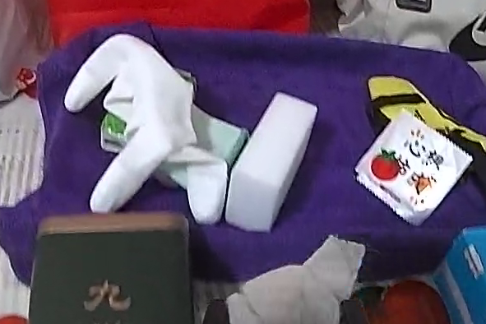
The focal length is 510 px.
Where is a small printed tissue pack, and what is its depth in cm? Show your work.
Position in the image: (412, 171)
Edge pixels: (375, 141), (447, 194)
Span in the image = √((447 − 375)² + (194 − 141)²) = 89 px
True span ≈ 6.4 cm
Depth = focal length × true span ÷ span in the image = 510 × 6.4 ÷ 89 = 36.7 cm
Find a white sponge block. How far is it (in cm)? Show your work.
Position in the image: (272, 163)
Edge pixels: (243, 151), (295, 175)
Span in the image = √((295 − 243)² + (175 − 151)²) = 57 px
True span ≈ 3.4 cm
Depth = focal length × true span ÷ span in the image = 510 × 3.4 ÷ 57 = 30.4 cm
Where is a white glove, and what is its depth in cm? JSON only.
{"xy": [136, 126], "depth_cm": 29.9}
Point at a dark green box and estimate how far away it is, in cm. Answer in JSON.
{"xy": [108, 323], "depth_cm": 20.5}
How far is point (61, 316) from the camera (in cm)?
20.3
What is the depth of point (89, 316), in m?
0.206
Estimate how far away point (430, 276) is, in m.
0.322
